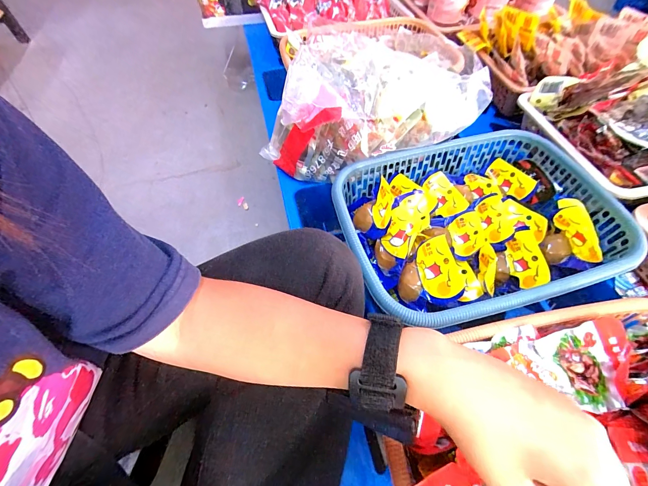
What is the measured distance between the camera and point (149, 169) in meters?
0.739

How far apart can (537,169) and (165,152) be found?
0.818 metres

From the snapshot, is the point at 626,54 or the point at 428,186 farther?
the point at 626,54

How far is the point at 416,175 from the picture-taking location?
1.569 feet

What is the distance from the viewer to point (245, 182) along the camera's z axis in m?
0.713

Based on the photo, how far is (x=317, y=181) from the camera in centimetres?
51.5

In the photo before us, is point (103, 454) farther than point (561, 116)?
No

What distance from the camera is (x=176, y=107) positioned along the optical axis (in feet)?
2.959

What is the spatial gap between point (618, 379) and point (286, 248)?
320mm

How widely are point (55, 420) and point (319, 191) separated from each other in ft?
1.344

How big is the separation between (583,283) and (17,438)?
480mm

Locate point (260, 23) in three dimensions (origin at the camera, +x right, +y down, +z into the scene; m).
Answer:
(-0.174, -0.599, 0.827)

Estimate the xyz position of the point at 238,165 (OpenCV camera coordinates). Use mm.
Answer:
(-211, -191, 749)

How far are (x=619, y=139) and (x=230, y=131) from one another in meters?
0.794

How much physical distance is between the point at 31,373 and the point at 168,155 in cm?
72.5

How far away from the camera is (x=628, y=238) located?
1.196 feet

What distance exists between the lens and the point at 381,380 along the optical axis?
189 mm

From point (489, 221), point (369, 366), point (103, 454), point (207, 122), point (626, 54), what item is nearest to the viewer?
point (369, 366)

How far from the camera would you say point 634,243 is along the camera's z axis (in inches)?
13.90

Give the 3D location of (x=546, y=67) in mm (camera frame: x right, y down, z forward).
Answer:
(424, -334, 578)

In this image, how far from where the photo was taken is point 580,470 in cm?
15.4

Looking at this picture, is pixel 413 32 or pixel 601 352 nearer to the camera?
pixel 601 352

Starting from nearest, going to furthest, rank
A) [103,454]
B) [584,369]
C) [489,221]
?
[584,369] → [103,454] → [489,221]
